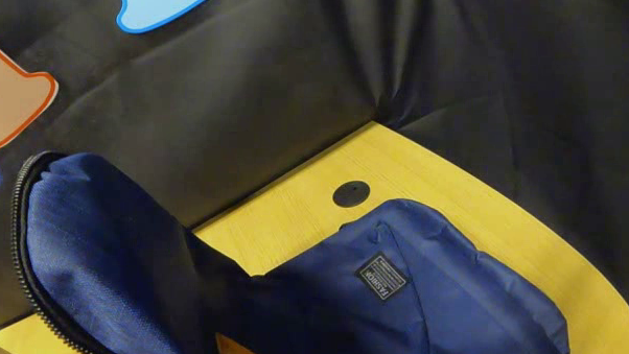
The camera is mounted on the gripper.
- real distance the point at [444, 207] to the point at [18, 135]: 537 millimetres
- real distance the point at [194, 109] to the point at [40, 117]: 207 millimetres
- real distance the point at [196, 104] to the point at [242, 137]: 88 millimetres
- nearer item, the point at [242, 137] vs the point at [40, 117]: The point at [40, 117]
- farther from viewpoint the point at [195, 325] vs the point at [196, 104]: The point at [196, 104]
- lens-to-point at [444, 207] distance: 375 millimetres
